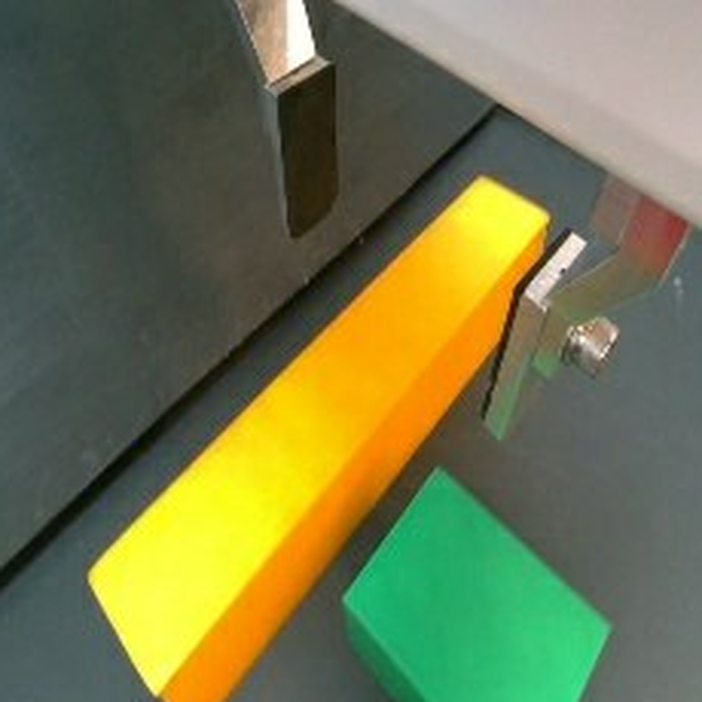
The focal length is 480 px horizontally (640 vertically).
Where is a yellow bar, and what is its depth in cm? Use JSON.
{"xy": [218, 566], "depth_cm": 13.5}
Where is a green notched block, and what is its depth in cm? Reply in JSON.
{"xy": [477, 642], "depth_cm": 12.9}
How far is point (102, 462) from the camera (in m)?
0.185
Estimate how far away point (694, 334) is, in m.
0.221
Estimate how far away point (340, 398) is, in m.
0.163
